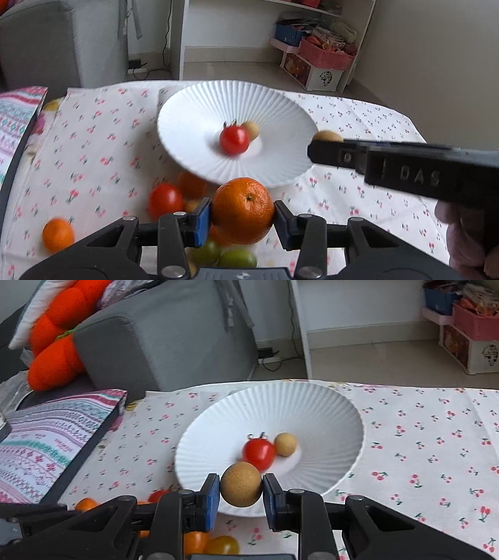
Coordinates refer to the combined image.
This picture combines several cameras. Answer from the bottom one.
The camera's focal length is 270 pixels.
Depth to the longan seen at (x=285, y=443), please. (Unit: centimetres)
About 30.3 cm
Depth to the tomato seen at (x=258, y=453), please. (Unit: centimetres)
About 29.3 cm
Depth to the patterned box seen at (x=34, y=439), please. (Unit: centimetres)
About 40.4 cm
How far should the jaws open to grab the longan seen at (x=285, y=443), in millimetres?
About 27 mm
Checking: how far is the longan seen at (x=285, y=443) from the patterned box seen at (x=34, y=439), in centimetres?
About 44.9 cm
